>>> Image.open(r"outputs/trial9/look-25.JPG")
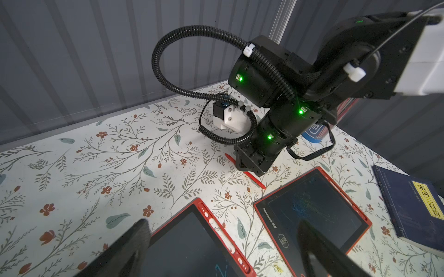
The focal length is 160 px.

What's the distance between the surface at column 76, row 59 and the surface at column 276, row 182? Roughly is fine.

463mm

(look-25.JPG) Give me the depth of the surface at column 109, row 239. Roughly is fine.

225mm

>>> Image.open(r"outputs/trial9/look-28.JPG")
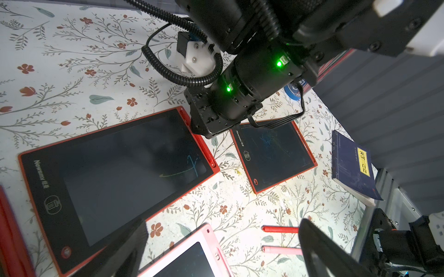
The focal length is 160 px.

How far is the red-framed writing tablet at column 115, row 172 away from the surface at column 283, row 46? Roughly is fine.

243mm

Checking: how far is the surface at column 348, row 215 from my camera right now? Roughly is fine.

378mm

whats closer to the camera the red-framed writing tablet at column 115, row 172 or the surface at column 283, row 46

the surface at column 283, row 46

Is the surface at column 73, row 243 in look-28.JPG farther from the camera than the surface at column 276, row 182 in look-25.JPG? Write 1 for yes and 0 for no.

0

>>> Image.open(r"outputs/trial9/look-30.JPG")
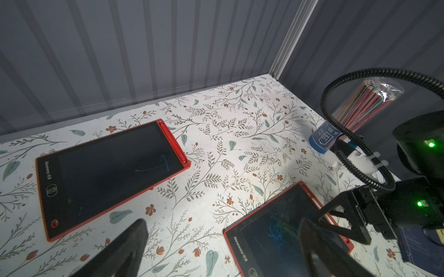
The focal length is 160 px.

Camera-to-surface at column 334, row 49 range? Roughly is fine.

531mm

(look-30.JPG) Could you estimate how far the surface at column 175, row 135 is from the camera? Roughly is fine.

369mm

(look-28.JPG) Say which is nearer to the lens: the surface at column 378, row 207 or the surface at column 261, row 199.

the surface at column 261, row 199

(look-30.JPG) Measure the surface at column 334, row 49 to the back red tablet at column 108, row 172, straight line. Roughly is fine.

726mm

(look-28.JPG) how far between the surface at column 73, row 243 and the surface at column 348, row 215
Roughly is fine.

519mm

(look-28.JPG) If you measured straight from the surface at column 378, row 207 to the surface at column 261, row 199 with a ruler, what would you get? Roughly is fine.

408mm

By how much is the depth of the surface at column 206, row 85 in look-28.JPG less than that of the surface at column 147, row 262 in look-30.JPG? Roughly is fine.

42mm

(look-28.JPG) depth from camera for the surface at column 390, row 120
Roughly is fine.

511mm

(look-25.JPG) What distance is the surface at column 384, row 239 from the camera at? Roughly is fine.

313mm

